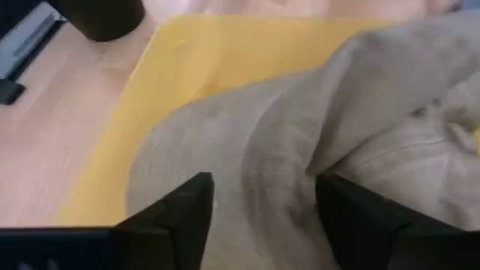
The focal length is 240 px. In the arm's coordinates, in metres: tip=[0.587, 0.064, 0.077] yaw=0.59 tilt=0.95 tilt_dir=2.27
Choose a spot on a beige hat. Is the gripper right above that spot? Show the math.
Beige hat: at (314, 150)
Spot straight below the gripper: (264, 177)
Gap right in the picture ≈ 0.021 m
Gap up in the picture ≈ 0.003 m
Picture right, in the arm's axes = (cos(yaw), sin(yaw)) = (cos(0.59), sin(0.59)) = (0.831, 0.556)
Picture up, in the arm's axes = (-sin(yaw), cos(yaw)) = (-0.556, 0.831)
Move = gap right × picture right + gap up × picture up = 0.021 × (0.831, 0.556) + 0.003 × (-0.556, 0.831) = (0.016, 0.014) m
Goal = tip + move = (0.587, 0.064) + (0.016, 0.014) = (0.603, 0.078) m
Distance to move = √(0.016² + 0.014²) = 0.021 m
Lined up (within 0.02 m)? 0.021 ≥ 0.02, so no
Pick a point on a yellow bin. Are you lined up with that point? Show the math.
Yellow bin: at (194, 67)
Spot straight below the gripper: (264, 177)
Gap right in the picture ≈ -0.058 m
Gap up in the picture ≈ 0.120 m
Picture right, in the arm's axes = (cos(yaw), sin(yaw)) = (cos(0.59), sin(0.59)) = (0.831, 0.556)
Picture up, in the arm's axes = (-sin(yaw), cos(yaw)) = (-0.556, 0.831)
Move = gap right × picture right + gap up × picture up = -0.058 × (0.831, 0.556) + 0.120 × (-0.556, 0.831) = (-0.115, 0.067) m
Goal = tip + move = (0.587, 0.064) + (-0.115, 0.067) = (0.472, 0.131) m
Distance to move = √((-0.115)² + 0.067²) = 0.133 m
Lined up (within 0.02 m)? 0.133 ≥ 0.02, so no
